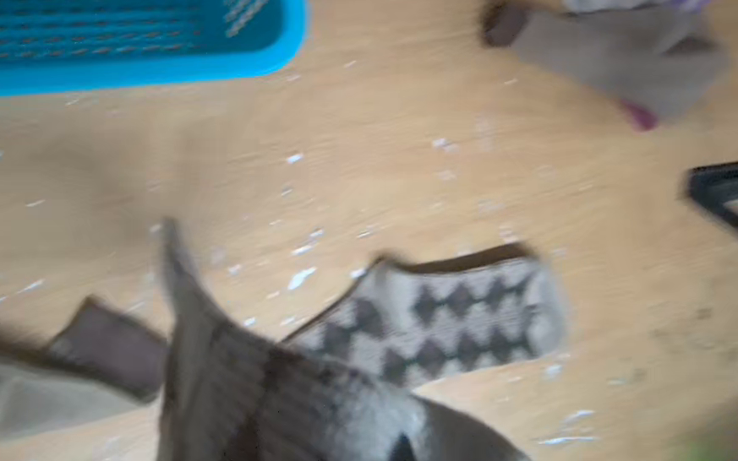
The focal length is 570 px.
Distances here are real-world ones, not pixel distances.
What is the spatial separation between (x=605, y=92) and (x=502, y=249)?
0.174 metres

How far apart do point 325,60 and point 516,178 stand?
0.184 meters

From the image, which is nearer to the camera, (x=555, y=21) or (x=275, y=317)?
(x=275, y=317)

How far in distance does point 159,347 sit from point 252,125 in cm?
15.1

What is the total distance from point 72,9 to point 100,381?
224 mm

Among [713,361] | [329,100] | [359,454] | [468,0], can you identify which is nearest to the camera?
[359,454]

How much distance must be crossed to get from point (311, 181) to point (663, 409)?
0.355 meters

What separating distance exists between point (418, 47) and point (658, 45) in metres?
0.215

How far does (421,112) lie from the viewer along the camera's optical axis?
448 millimetres

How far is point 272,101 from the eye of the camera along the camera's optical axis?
0.404m

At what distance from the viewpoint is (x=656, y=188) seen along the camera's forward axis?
531 mm

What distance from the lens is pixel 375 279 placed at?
430 mm

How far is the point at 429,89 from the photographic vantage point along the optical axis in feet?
1.478

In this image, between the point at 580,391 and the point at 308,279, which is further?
the point at 580,391

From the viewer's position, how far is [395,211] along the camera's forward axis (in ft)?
1.439

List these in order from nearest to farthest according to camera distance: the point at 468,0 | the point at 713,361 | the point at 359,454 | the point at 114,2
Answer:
1. the point at 359,454
2. the point at 114,2
3. the point at 468,0
4. the point at 713,361

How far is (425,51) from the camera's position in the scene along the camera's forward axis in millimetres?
450

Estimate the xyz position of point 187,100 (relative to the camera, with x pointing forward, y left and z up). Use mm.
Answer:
(383, 127, 86)

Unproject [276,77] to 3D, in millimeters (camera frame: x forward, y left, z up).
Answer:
(405, 69, 107)

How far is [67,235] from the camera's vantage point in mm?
358

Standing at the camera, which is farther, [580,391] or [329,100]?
[580,391]

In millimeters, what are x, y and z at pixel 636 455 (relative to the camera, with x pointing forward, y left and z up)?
(512, -218, -168)

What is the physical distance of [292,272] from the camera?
0.410 m
